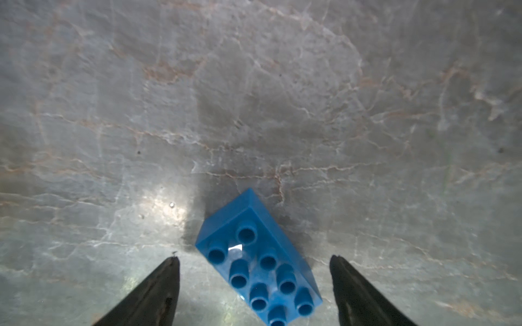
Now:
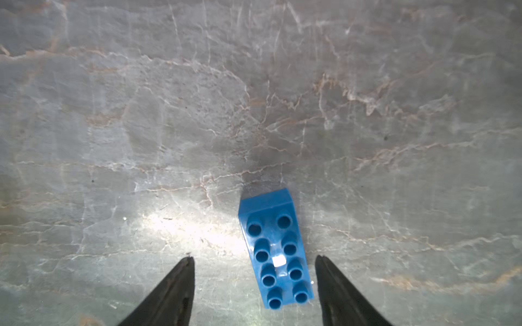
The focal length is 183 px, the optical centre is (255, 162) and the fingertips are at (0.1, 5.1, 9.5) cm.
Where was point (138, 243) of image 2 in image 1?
[182, 235]
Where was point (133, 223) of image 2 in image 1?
[182, 212]
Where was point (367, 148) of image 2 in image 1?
[476, 159]
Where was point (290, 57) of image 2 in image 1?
[424, 32]
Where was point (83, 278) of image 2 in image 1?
[105, 270]
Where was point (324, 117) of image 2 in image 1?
[441, 115]
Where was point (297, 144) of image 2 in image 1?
[400, 142]
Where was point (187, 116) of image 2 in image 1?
[278, 86]
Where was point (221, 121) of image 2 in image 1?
[319, 100]
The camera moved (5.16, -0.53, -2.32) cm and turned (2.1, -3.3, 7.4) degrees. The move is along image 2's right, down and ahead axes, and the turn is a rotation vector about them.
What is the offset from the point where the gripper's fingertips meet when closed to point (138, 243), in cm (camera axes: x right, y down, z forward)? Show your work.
Same point in image 1: (182, 235)
Lens distortion: small
With the camera's turn undone = (182, 235) rotated by (-2.1, 3.3, -7.4) degrees = (203, 250)
Disparity in x = 203 - 138 = 65 px
Pixels from centre = 203 - 255 = -52 px
Depth = (focal length · move right - pixels from centre · move ahead) / disparity = (183 · 5.16 - (-52) · (-2.32)) / 65 = (944.28 - 120.64) / 65 = 823.64 / 65 = 12.7 cm
Right of the camera ≈ -8.2 cm
Down from the camera ≈ 5.2 cm
From the fingertips = (right, down, depth) - fingertips = (-8.2, 5.2, 12.7) - (0.1, 5.1, 9.5) = (-8.3, 0.1, 3.2) cm
Between the fingers? no
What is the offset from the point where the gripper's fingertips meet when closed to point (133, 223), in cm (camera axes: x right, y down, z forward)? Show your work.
Same point in image 1: (182, 212)
Lens distortion: small
With the camera's turn undone = (182, 212) rotated by (-2.1, 3.3, -7.4) degrees = (201, 226)
Disparity in x = 201 - 133 = 68 px
Pixels from centre = 201 - 255 = -54 px
Depth = (focal length · move right - pixels from centre · move ahead) / disparity = (183 · 5.16 - (-54) · (-2.32)) / 68 = (944.28 - 125.28) / 68 = 819 / 68 = 12.0 cm
Right of the camera ≈ -8.0 cm
Down from the camera ≈ 3.7 cm
From the fingertips = (right, down, depth) - fingertips = (-8.0, 3.7, 12.0) - (0.1, 5.1, 9.5) = (-8.1, -1.4, 2.5) cm
Between the fingers? no
